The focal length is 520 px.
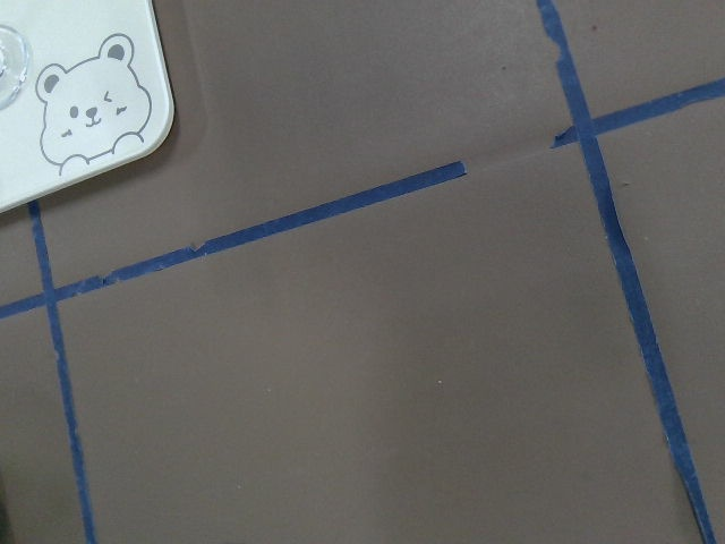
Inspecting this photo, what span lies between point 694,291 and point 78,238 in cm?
41.7

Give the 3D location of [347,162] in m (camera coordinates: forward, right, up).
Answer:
(0.345, -0.011, 0.071)

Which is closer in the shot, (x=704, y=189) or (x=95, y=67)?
(x=704, y=189)

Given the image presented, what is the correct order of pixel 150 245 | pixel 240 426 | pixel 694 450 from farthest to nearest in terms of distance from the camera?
1. pixel 150 245
2. pixel 240 426
3. pixel 694 450

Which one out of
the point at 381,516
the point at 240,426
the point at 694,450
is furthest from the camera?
the point at 240,426

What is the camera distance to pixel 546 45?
31.6cm

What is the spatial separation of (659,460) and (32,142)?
48.9 cm

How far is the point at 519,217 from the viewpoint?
315mm

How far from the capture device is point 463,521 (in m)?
0.32

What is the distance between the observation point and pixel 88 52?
403 millimetres

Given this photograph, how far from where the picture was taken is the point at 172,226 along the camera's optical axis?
37.7 cm

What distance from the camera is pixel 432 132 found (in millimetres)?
332

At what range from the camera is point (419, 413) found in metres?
0.33

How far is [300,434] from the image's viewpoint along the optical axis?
34.5 centimetres

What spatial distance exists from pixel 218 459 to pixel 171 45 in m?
0.30

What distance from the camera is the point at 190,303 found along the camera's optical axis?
371mm

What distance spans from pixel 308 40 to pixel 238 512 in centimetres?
32.4

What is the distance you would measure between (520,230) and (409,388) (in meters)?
0.12

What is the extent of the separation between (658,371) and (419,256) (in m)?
0.15

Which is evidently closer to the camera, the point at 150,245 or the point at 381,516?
the point at 381,516

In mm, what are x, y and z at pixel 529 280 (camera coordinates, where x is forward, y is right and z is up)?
(312, 99, -6)

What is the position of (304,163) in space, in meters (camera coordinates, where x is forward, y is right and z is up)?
(0.353, -0.040, 0.072)

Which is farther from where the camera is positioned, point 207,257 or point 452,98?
point 207,257
